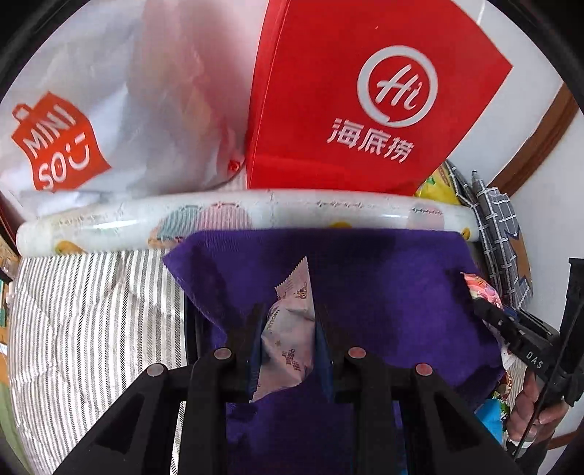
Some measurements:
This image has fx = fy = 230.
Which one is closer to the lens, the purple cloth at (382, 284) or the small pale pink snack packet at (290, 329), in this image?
The small pale pink snack packet is closest.
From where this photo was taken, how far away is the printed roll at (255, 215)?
The depth is 16.5 cm.
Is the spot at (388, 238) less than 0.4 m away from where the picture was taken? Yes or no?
Yes.
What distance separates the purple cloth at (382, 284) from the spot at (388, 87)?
Looks like 18.3 cm.
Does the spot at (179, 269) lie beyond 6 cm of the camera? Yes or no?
Yes.
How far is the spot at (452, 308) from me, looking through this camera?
Looks like 21.0 cm.
